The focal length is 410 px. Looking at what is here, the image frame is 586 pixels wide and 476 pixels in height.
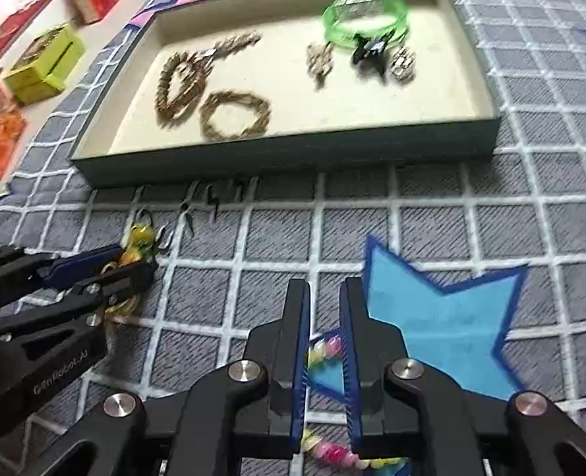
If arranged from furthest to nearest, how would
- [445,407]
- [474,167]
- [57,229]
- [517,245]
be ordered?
[57,229], [474,167], [517,245], [445,407]

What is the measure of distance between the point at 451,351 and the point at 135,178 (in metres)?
0.228

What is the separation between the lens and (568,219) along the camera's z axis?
194 millimetres

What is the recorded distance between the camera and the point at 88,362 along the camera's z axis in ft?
0.525

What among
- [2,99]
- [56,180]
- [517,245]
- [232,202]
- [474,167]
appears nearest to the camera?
[517,245]

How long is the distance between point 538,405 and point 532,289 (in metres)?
0.139

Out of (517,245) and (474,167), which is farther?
(474,167)

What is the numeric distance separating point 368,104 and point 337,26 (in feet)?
0.363

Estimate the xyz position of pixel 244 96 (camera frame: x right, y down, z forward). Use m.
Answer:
(-0.038, -0.105, 0.290)

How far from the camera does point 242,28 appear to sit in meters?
0.358

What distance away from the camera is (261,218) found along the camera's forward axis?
0.791ft

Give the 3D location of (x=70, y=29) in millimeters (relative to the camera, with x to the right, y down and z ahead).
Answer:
(-1099, -955, 1549)

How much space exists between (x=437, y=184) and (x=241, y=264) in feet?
0.401

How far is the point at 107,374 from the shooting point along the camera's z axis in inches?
8.28

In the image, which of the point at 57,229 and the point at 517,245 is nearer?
the point at 517,245

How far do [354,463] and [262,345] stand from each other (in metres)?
0.108

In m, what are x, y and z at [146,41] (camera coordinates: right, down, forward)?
(-0.153, -0.194, 0.356)

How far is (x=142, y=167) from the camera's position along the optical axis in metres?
0.257

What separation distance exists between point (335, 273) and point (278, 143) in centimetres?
8.1

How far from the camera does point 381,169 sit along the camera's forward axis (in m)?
0.239

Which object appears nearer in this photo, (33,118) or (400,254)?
(400,254)

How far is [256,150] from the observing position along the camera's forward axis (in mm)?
235

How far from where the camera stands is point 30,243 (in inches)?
10.96
